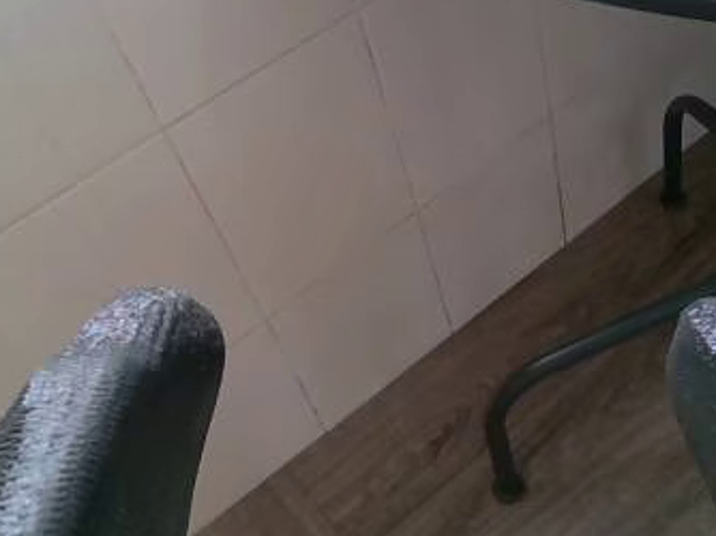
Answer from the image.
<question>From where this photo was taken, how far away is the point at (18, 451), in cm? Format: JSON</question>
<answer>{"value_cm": 7}</answer>
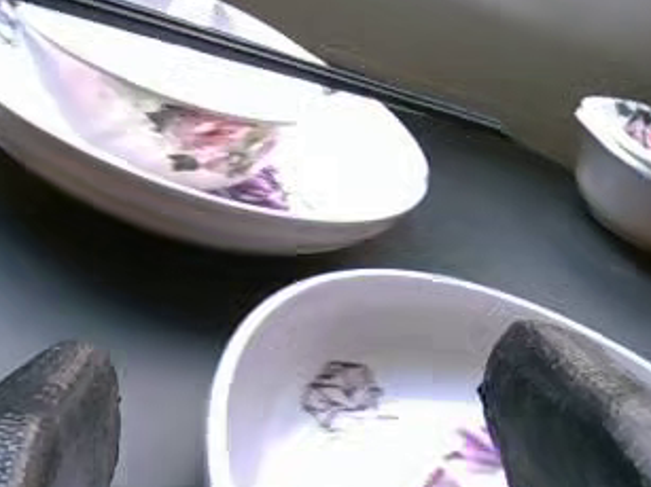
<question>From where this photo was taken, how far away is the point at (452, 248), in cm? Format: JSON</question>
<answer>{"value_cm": 43}</answer>
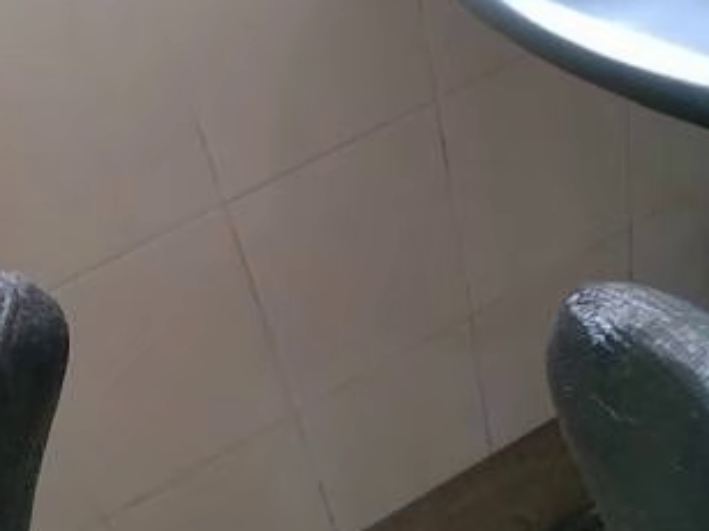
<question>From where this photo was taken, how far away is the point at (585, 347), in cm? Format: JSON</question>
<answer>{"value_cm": 10}</answer>
